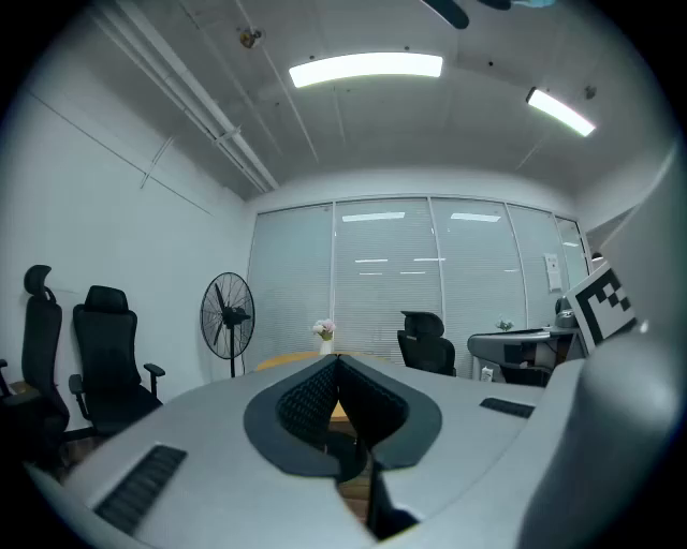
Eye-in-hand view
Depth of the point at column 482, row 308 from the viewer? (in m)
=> About 1.35 meters.
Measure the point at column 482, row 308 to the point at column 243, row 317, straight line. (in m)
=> About 2.39 meters.
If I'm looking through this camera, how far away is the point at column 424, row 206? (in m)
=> About 1.66 meters.
